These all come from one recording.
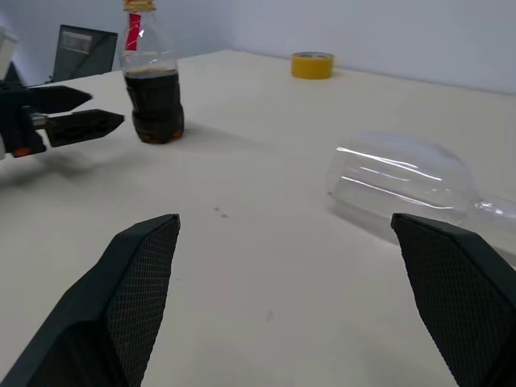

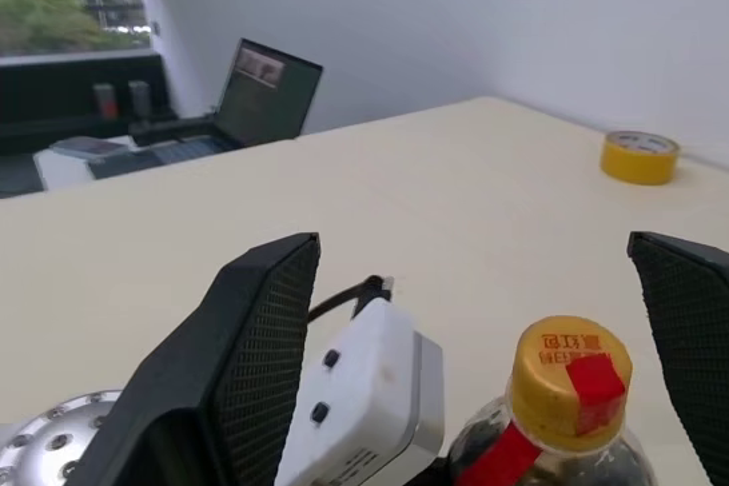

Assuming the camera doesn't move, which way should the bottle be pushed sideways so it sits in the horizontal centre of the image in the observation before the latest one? Right
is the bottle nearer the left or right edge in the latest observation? Right
